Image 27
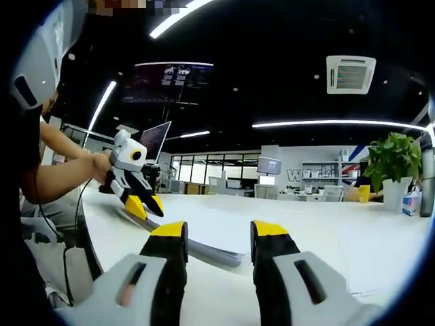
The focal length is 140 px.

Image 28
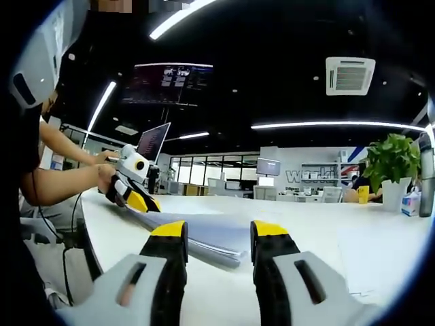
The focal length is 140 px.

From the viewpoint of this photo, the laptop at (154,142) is 0.7 meters away.
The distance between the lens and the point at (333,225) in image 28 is 0.3 meters.
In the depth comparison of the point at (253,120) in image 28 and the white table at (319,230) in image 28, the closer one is the white table at (319,230) in image 28.
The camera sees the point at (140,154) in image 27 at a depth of 0.3 meters.
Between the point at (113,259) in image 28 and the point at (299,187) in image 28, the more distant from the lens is the point at (299,187) in image 28.
